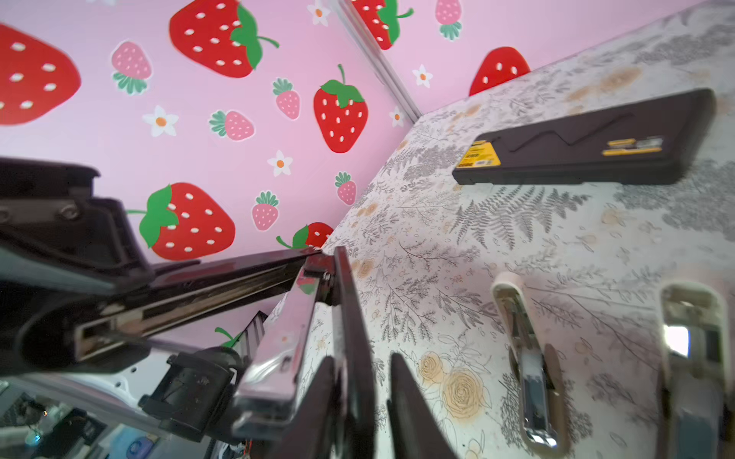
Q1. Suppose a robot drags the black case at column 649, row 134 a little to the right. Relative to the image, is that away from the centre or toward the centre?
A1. away from the centre

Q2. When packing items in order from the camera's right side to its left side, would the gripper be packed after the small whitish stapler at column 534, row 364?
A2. yes

